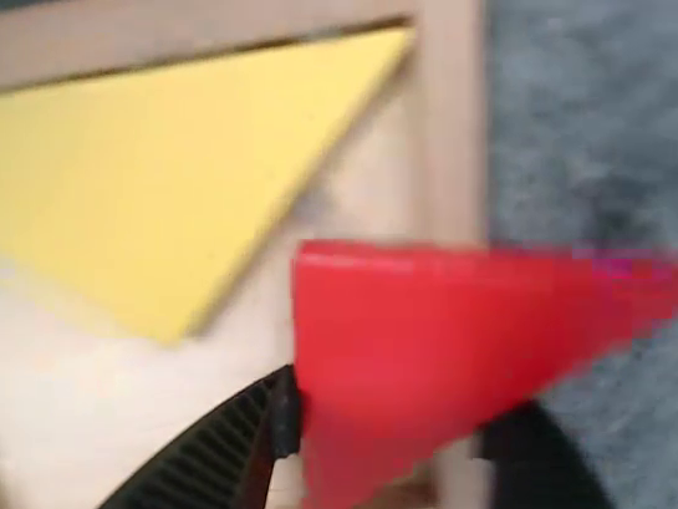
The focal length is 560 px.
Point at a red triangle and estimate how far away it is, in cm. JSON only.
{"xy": [433, 361], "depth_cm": 11.1}
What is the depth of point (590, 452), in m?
0.129
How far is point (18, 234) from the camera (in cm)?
9.4
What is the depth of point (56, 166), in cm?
9.0
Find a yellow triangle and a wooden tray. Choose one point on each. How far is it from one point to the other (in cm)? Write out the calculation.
Yellow triangle: at (148, 187), depth ≈ 9.2 cm
Wooden tray: at (445, 149), depth ≈ 9.7 cm
Difference across the image ≈ 5.0 cm
Depth difference = 9.7 - 9.2 = 0.5 cm
Total distance = √(difference across the image² + depth difference²) = √(5.0² + 0.5²) = 5.0 cm
